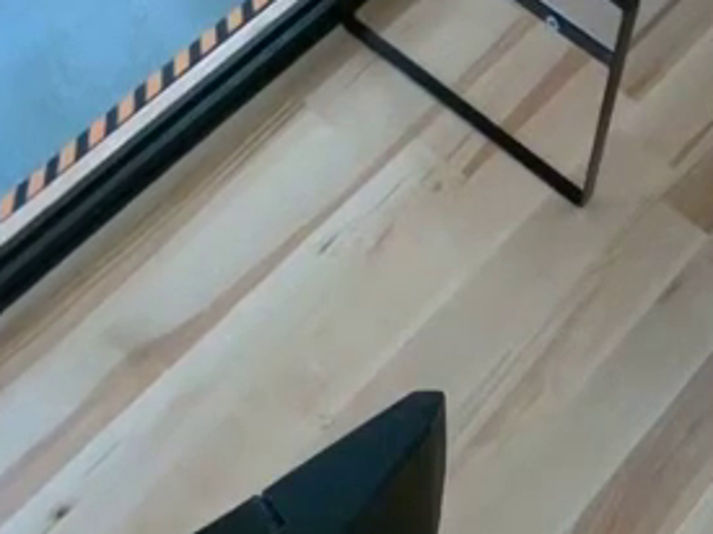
I'd like the distance from the camera to pixel column 86, row 390. Roughly 50.1cm from the viewpoint.
I'd like the distance from the camera to pixel column 405, row 387. It's roughly 47.2cm from the lens.
What is the depth value of pixel column 250, row 172? Roughly 53.8cm from the viewpoint.
What's the camera depth reading for pixel column 37, row 317? Pixel column 37, row 317 sits about 52.1cm away.
Depth reading at pixel column 504, row 444? 45.0cm or so.
Looking at this photo, would you say pixel column 690, row 478 is nearer to the camera than pixel column 226, row 351? (Y/N) Y
